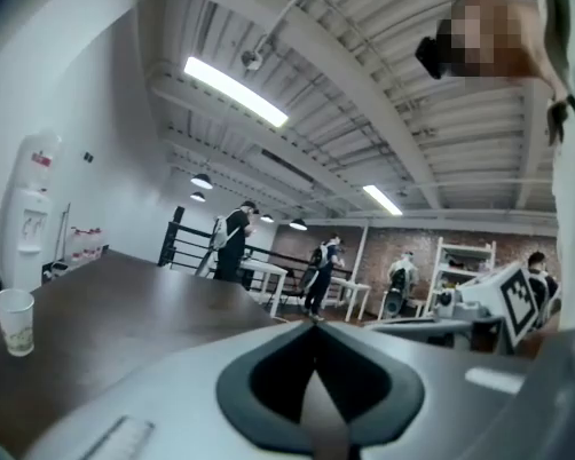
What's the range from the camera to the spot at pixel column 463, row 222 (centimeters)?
Depth: 252.7 cm.
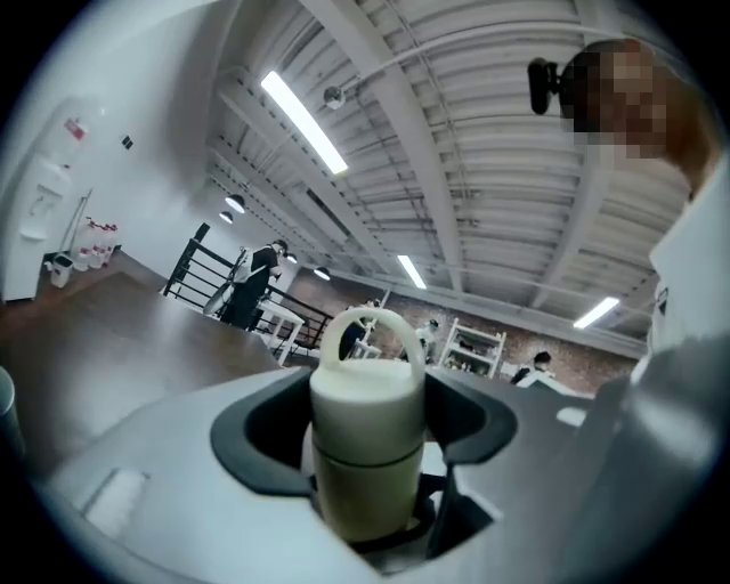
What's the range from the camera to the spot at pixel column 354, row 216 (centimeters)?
Depth: 319.4 cm.
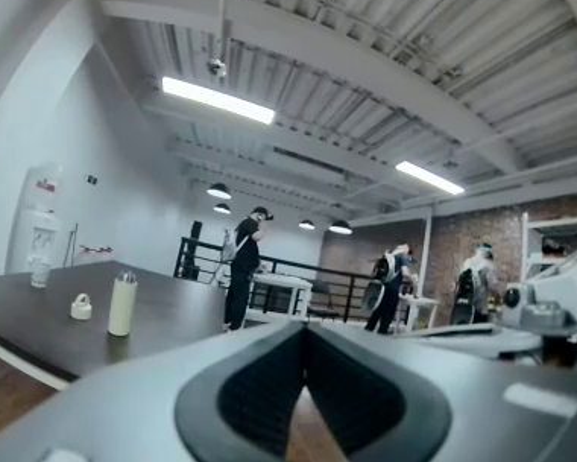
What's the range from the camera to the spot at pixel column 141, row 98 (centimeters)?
Depth: 269.6 cm.
